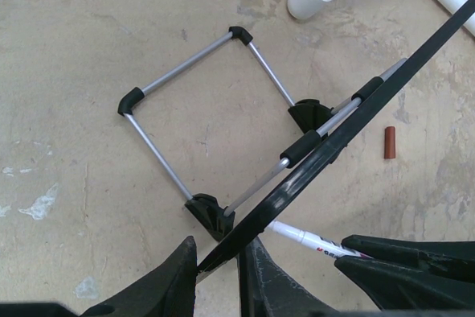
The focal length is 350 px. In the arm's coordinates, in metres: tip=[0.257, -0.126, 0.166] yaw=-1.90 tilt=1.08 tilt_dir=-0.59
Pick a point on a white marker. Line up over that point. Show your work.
White marker: pixel (306, 238)
Where the gripper would land: (147, 241)
Error right in the picture ~ 0.078 m
Error up in the picture ~ 0.002 m
Picture right, in the arm's axes = (cos(yaw), sin(yaw)) = (cos(-1.90), sin(-1.90)) = (-0.323, -0.946)
Picture up, in the arm's axes = (-sin(yaw), cos(yaw)) = (0.946, -0.323)
Move = error right * picture right + error up * picture up = 0.078 * (-0.323, -0.946) + 0.002 * (0.946, -0.323) = (-0.023, -0.074) m
Target = tip + move = (0.257, -0.126) + (-0.023, -0.074) = (0.234, -0.200) m
Distance to move = sqrt((-0.023)**2 + (-0.074)**2) = 0.077 m
Lined up before moving (within 0.02 m)? 0.077 >= 0.02, so no
